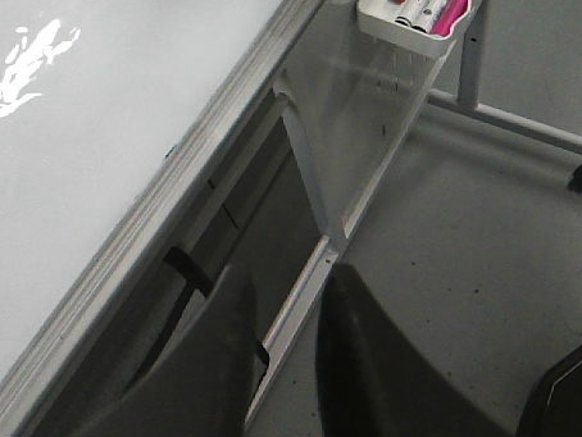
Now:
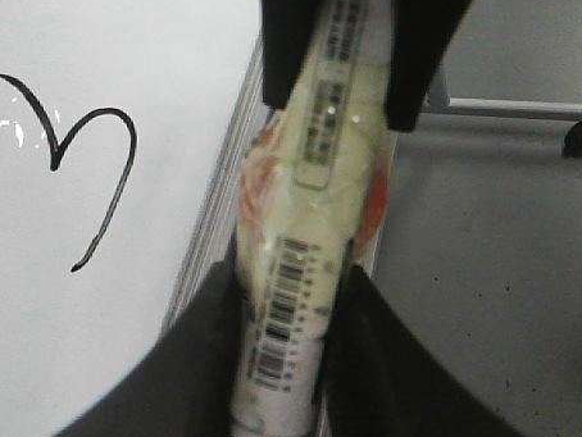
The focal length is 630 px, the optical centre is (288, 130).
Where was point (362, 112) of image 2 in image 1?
moved
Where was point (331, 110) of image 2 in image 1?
moved
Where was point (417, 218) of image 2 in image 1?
[412, 204]
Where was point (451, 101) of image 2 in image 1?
[478, 106]
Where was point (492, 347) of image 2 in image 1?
[446, 338]
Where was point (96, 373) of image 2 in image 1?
[131, 151]
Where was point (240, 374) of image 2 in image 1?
on the gripper
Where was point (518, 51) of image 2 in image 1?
[556, 80]
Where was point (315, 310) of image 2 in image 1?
moved
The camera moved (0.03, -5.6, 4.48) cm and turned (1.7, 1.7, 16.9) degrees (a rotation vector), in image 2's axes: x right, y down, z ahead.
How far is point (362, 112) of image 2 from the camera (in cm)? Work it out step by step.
Same point in image 1: it moved, so can't triangulate
Depth by eye ≈ 9.8 cm
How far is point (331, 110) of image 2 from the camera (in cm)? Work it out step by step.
Same point in image 1: it moved, so can't triangulate
Depth by eye ≈ 9.7 cm
